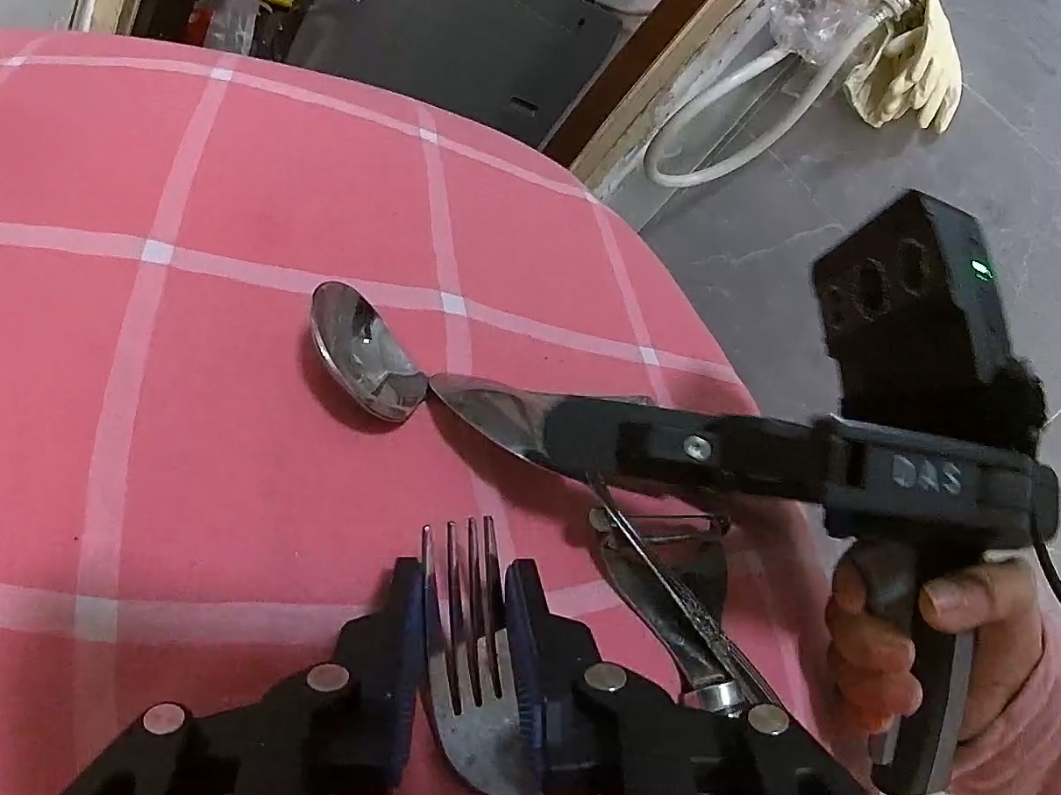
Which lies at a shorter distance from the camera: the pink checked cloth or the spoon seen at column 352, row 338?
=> pink checked cloth
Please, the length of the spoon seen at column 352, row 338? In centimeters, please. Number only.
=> 4.2
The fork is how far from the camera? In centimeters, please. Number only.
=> 11.0
